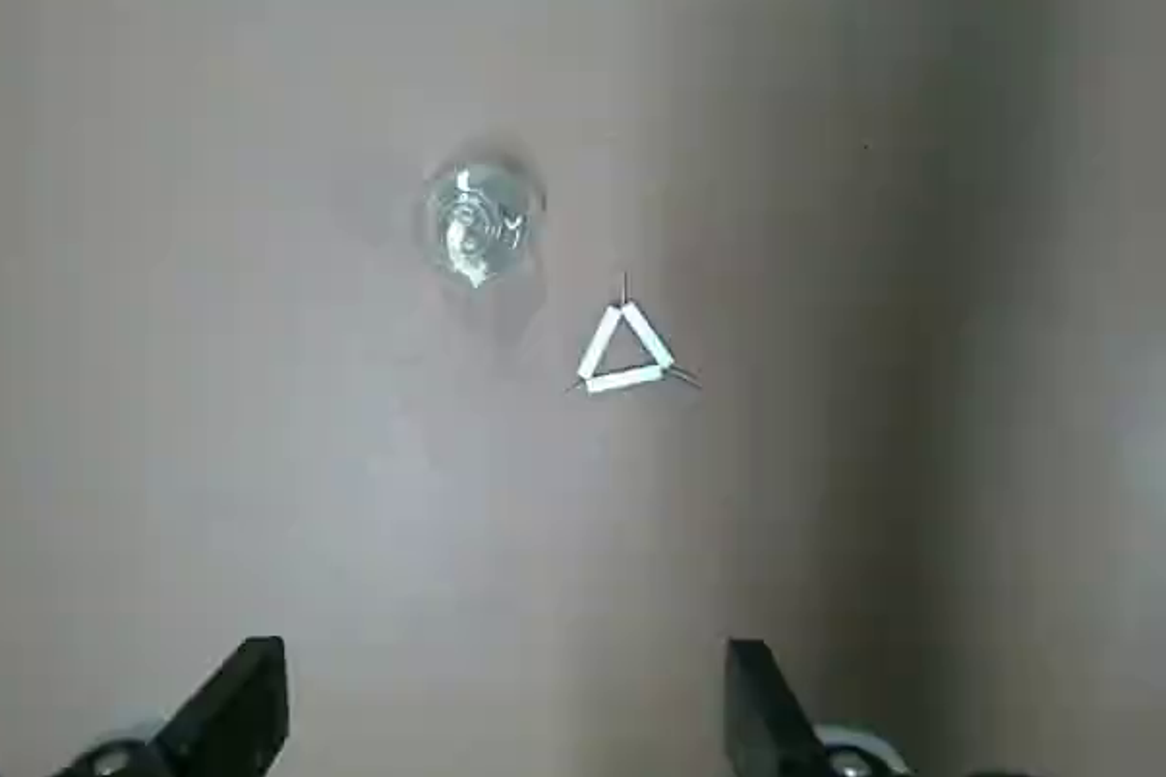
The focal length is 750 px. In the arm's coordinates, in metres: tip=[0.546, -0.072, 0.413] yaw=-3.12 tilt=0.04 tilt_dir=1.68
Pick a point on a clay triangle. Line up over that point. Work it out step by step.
Clay triangle: at (619, 350)
Where the gripper would land: (546, 380)
Error right in the picture: about 0.055 m
Error up in the picture: about 0.023 m
Picture right, in the arm's axes = (cos(yaw), sin(yaw)) = (cos(-3.12), sin(-3.12)) = (-1.000, -0.022)
Picture up, in the arm's axes = (-sin(yaw), cos(yaw)) = (0.022, -1.000)
Move = error right * picture right + error up * picture up = 0.055 * (-1.000, -0.022) + 0.023 * (0.022, -1.000) = (-0.054, -0.024) m
Target = tip + move = (0.546, -0.072) + (-0.054, -0.024) = (0.492, -0.096) m
Length of the move = sqrt((-0.054)^2 + (-0.024)^2) = 0.059 m
Lined up before moving (within 0.02 m)? 0.059 >= 0.02, so no
